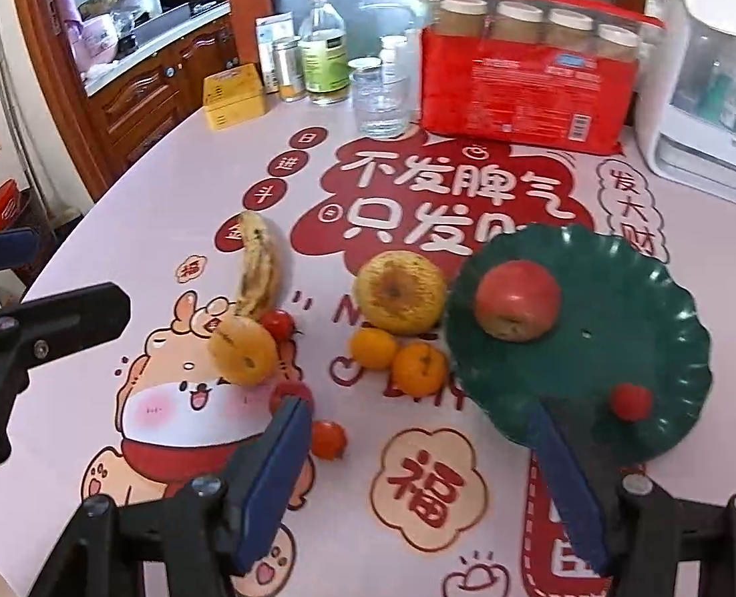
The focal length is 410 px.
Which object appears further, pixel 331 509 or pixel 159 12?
pixel 159 12

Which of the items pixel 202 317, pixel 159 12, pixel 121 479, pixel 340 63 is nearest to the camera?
pixel 121 479

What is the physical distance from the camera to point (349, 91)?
62.4 centimetres

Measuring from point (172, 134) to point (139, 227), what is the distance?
0.26 m

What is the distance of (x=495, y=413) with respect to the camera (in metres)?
0.26

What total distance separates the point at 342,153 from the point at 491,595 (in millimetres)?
507

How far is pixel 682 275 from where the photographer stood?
1.123ft

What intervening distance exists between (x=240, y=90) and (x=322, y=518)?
63.1 cm

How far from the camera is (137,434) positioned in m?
0.30

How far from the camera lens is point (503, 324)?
0.28m

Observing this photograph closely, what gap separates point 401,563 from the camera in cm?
22.6

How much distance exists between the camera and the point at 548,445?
96 mm

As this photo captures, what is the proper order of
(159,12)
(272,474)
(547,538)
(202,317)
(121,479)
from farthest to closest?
(159,12), (202,317), (121,479), (547,538), (272,474)

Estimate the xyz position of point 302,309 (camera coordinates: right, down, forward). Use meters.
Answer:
(-0.058, 0.010, 0.362)

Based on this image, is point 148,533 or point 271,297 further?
point 271,297

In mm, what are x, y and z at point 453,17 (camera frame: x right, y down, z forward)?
(90, -330, 387)

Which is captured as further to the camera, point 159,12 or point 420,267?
point 159,12

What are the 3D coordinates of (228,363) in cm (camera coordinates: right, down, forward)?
(-10.3, 4.7, 28.5)

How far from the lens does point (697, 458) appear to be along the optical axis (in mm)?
229

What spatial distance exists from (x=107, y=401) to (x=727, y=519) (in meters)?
0.42

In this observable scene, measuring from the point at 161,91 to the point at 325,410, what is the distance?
5.201 feet

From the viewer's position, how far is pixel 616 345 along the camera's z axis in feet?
0.97

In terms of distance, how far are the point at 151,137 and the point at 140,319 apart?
4.377ft
